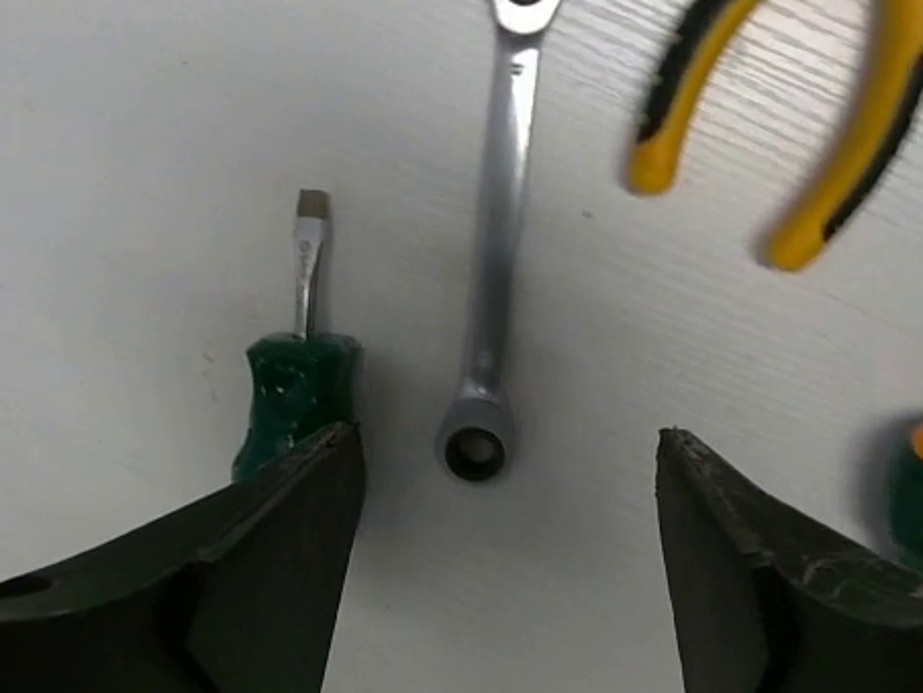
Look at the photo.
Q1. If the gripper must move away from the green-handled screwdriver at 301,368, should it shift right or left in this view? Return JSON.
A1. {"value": "right"}

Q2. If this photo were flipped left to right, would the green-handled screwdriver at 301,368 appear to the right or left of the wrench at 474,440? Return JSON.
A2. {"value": "right"}

